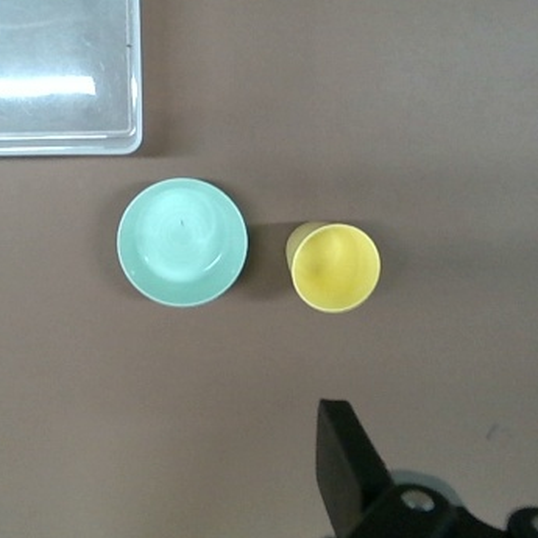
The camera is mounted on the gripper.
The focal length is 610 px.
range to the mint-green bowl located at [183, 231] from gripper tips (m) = 0.437
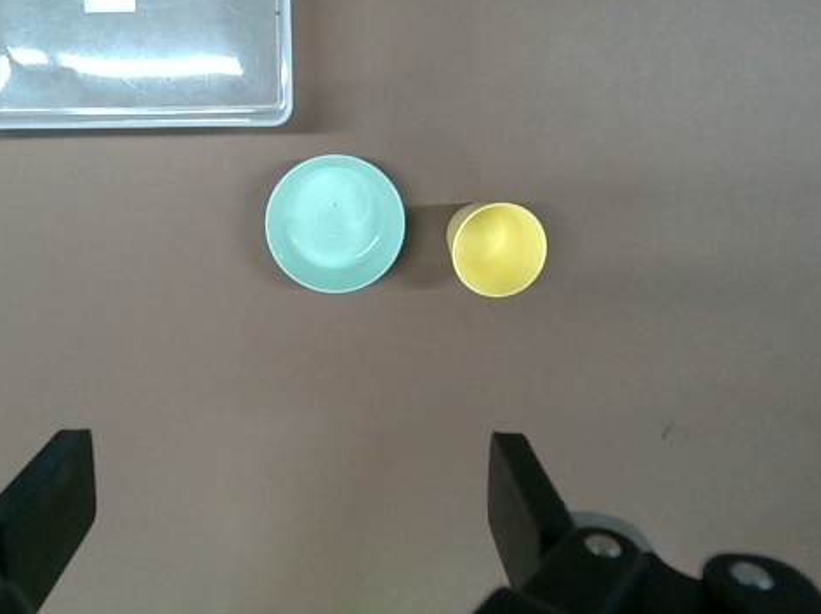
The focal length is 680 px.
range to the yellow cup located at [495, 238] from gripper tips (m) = 0.447
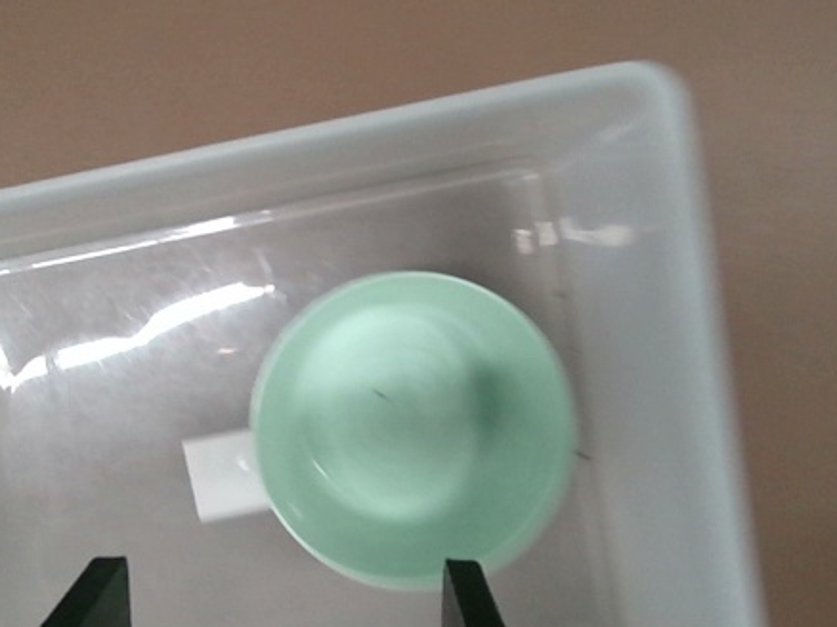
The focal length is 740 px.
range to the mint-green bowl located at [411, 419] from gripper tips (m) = 0.172
